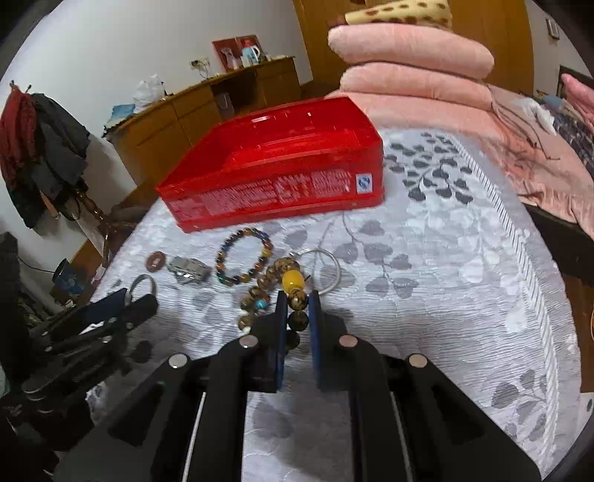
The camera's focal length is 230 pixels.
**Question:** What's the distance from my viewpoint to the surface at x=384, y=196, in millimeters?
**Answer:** 228 millimeters

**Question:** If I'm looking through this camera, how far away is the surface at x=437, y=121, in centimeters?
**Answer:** 51.8 centimeters

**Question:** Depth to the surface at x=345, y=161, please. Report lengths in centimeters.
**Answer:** 18.5 centimeters

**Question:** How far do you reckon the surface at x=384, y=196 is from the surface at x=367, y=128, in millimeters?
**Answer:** 83 millimeters

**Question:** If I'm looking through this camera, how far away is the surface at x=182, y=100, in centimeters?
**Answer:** 123.8 centimeters

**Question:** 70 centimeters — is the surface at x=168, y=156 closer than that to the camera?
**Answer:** No

